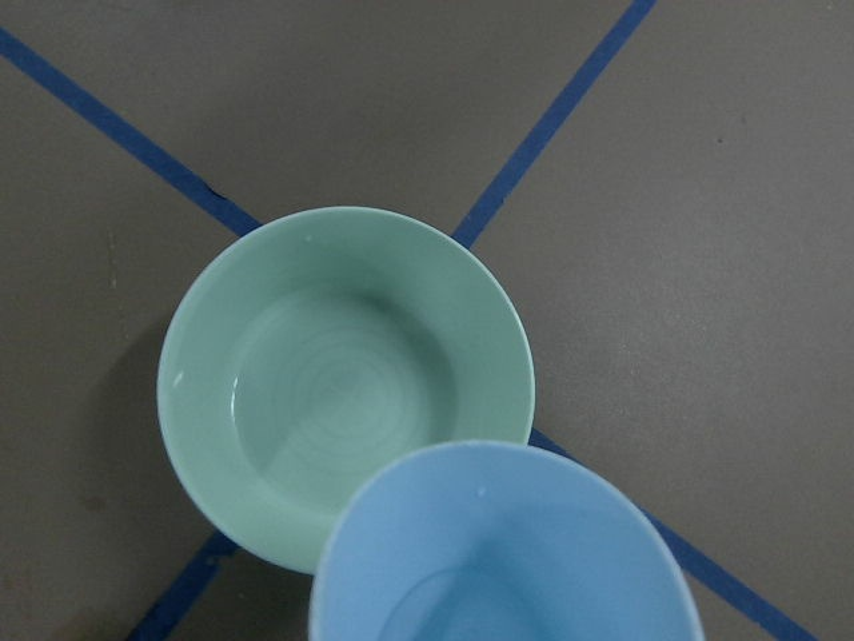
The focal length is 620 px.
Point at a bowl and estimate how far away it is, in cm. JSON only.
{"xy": [344, 341], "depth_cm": 24.4}
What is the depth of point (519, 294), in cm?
26.8
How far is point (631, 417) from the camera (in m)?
0.26
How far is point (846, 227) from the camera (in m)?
0.31
